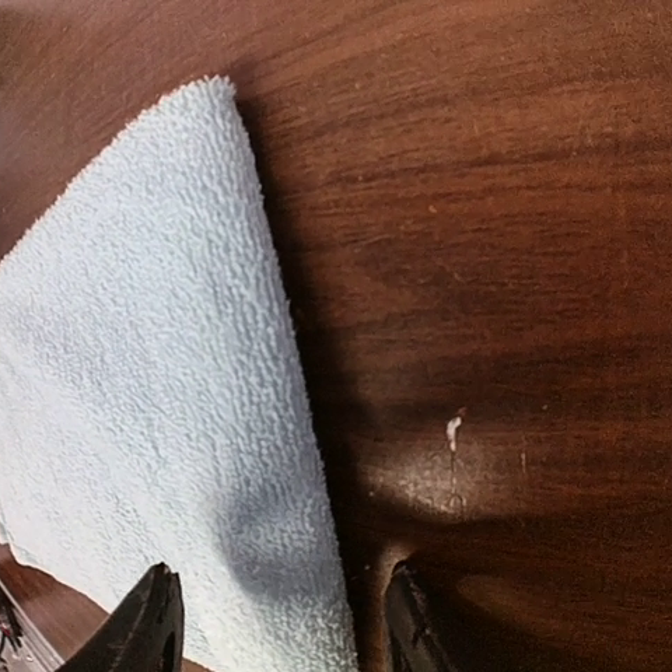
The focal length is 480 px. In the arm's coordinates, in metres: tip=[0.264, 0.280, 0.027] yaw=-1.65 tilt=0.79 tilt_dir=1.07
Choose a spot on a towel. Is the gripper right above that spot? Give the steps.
Towel: pixel (142, 364)
Where the gripper would land: (287, 583)
Gap right in the picture ~ -0.047 m
Gap up in the picture ~ 0.043 m
Picture right, in the arm's axes = (cos(yaw), sin(yaw)) = (cos(-1.65), sin(-1.65)) = (-0.079, -0.997)
Picture up, in the arm's axes = (-sin(yaw), cos(yaw)) = (0.997, -0.079)
Move = gap right * picture right + gap up * picture up = -0.047 * (-0.079, -0.997) + 0.043 * (0.997, -0.079) = (0.047, 0.043) m
New position = tip + move = (0.264, 0.280) + (0.047, 0.043) = (0.311, 0.323) m
Length of the move = sqrt(0.047**2 + 0.043**2) = 0.064 m
Lined up (within 0.02 m)? 0.064 >= 0.02, so no
